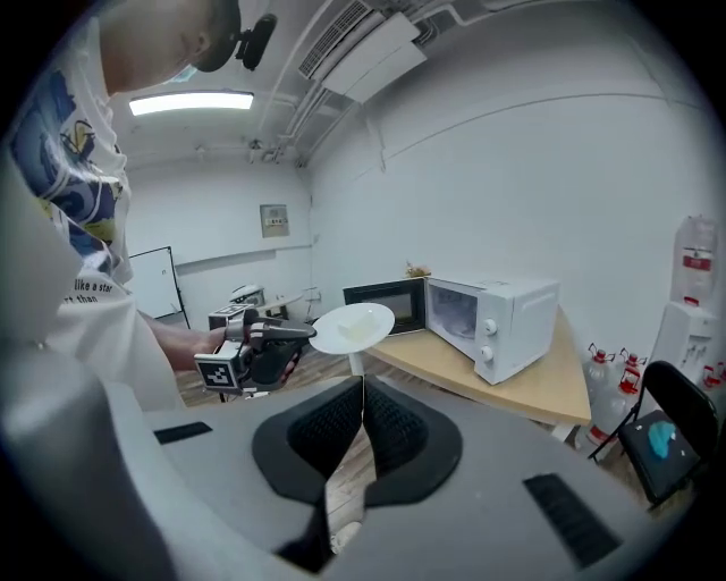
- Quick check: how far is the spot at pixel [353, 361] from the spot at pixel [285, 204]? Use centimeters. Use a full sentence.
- The Euclidean distance from the spot at pixel [353, 361] to the spot at pixel [285, 204] measures 295.6 centimeters.
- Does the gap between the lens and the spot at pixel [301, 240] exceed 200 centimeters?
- Yes.
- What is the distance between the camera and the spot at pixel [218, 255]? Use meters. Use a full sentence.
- In camera coordinates, the spot at pixel [218, 255] has a depth of 2.111 meters.
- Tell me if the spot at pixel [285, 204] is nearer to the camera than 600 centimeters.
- Yes.
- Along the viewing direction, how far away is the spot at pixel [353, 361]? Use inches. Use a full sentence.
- The z-distance from the camera to the spot at pixel [353, 361] is 35.9 inches.
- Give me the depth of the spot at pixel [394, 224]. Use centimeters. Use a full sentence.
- The range from the camera to the spot at pixel [394, 224] is 169.5 centimeters.
